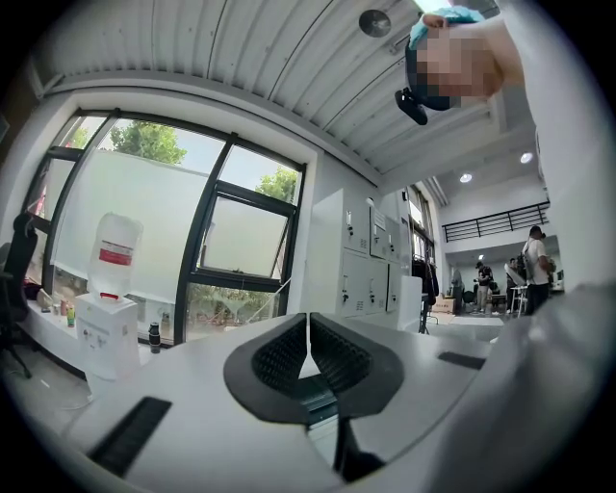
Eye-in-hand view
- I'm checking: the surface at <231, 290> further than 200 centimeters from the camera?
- no
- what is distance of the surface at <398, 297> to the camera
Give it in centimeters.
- The camera is 125.1 centimeters from the surface at <398, 297>.
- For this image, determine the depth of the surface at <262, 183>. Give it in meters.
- The depth is 1.553 meters.
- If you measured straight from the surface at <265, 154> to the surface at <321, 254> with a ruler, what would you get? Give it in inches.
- Roughly 55.2 inches in a straight line.
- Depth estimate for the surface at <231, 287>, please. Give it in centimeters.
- Around 118.0 centimeters.
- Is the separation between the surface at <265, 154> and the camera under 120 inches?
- yes
